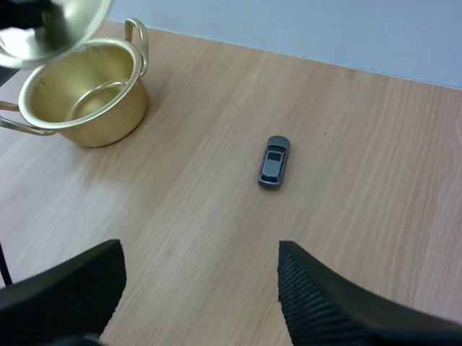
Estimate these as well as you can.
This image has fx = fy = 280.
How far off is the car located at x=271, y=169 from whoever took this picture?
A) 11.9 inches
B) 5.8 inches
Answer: A)
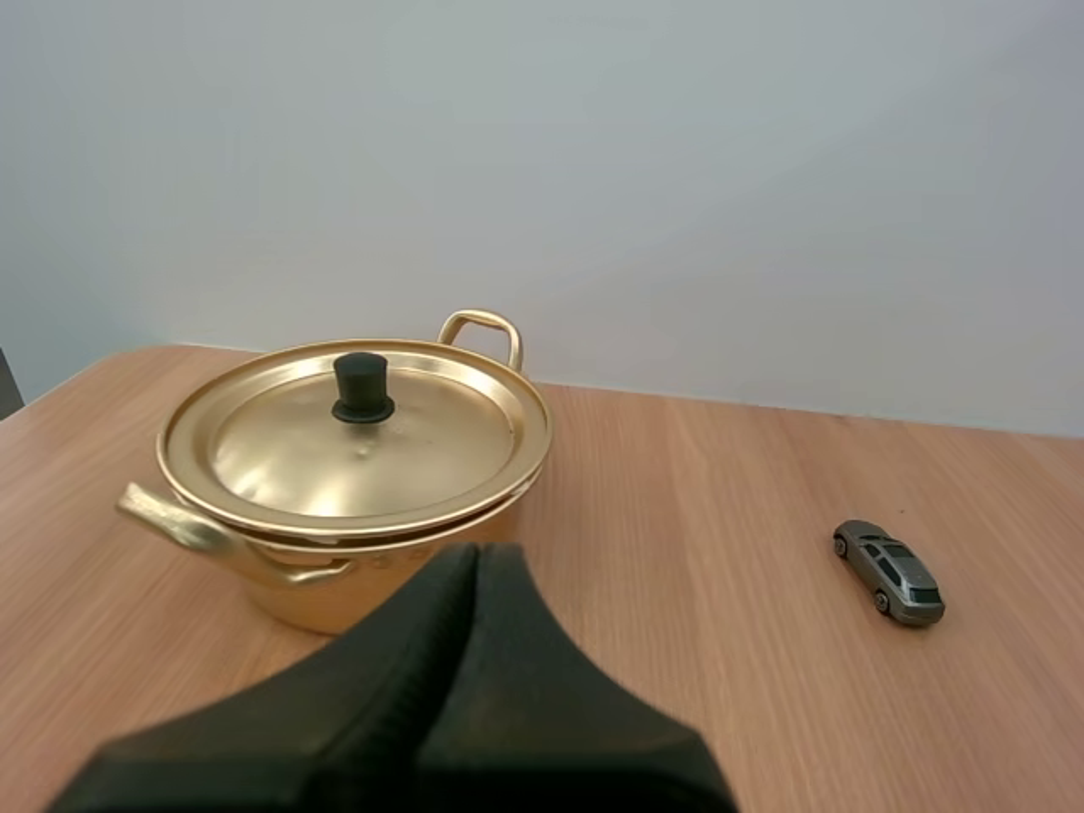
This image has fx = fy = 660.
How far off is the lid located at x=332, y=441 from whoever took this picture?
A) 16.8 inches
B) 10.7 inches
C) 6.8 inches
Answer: B)
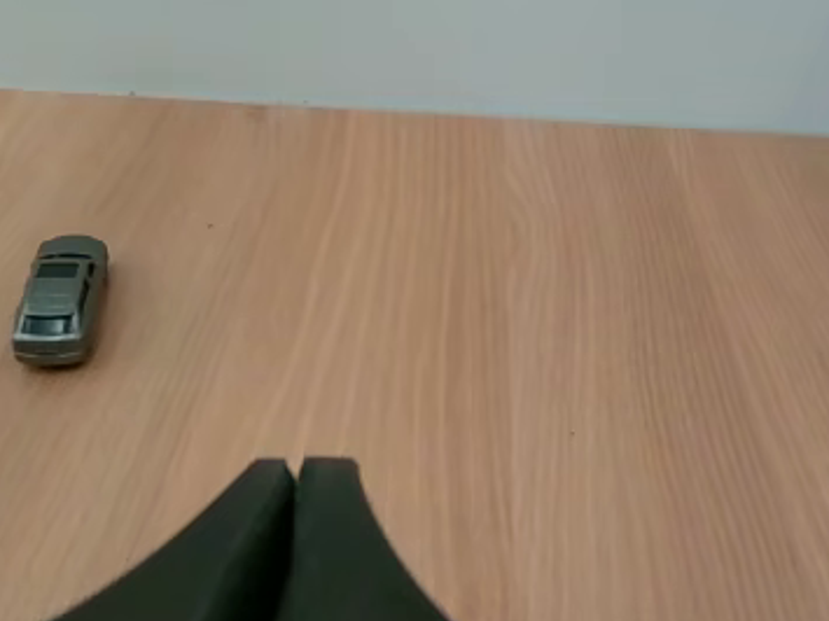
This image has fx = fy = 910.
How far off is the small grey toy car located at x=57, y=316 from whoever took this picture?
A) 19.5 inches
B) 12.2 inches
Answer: B)
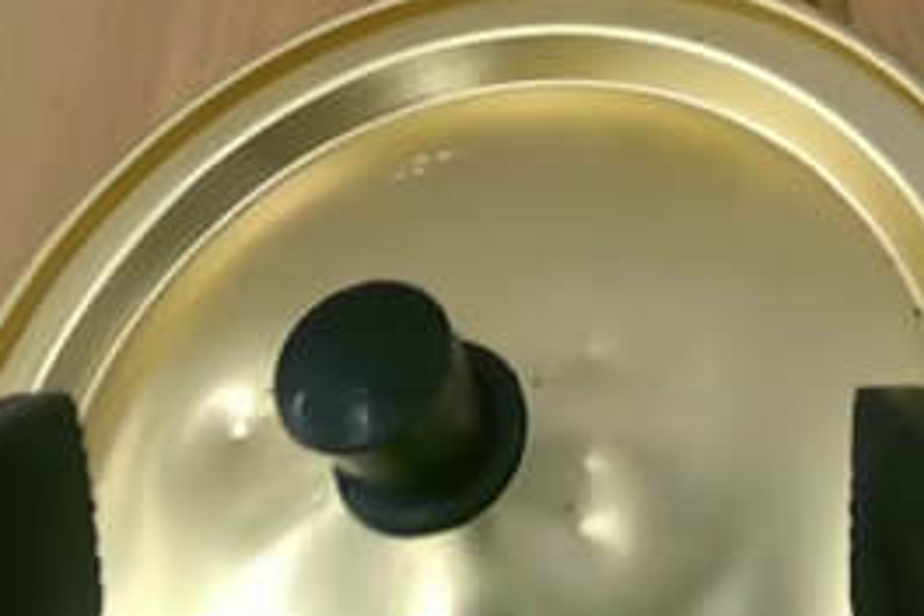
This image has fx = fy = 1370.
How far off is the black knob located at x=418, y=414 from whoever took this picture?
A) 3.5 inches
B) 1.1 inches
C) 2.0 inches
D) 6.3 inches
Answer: D)
